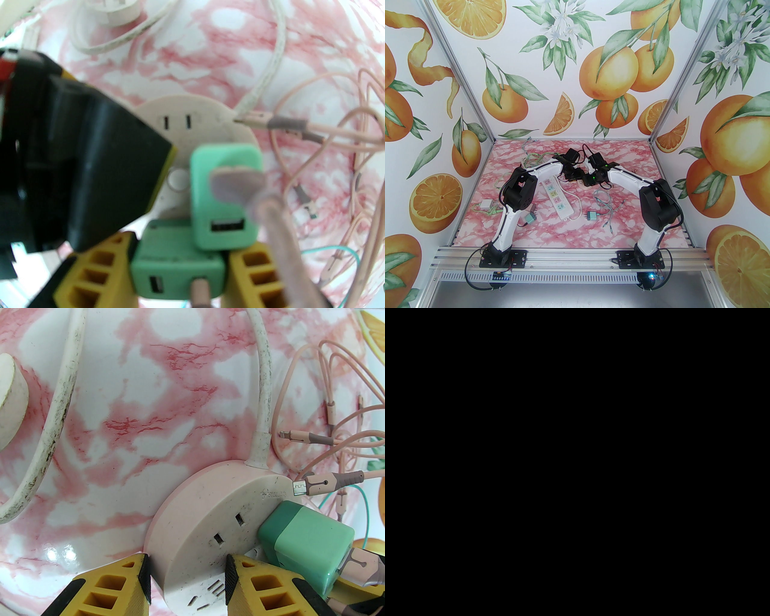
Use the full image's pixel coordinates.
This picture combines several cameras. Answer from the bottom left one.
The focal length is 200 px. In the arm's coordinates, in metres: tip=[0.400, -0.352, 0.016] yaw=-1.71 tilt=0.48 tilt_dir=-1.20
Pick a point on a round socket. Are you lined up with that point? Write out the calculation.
Round socket: at (210, 518)
Where the gripper would land: (175, 556)
Error right in the image ≈ 0.008 m
Error up in the image ≈ 0.028 m
Image right, in the arm's axes = (cos(yaw), sin(yaw)) = (cos(-1.71), sin(-1.71)) = (-0.139, -0.990)
Image up, in the arm's axes = (-sin(yaw), cos(yaw)) = (0.990, -0.139)
Move = error right × image right + error up × image up = 0.008 × (-0.139, -0.990) + 0.028 × (0.990, -0.139) = (0.027, -0.012) m
New position = tip + move = (0.400, -0.352) + (0.027, -0.012) = (0.427, -0.364) m
Length of the move = √(0.027² + (-0.012)²) = 0.030 m
Lined up (within 0.02 m)? 0.030 ≥ 0.02, so no
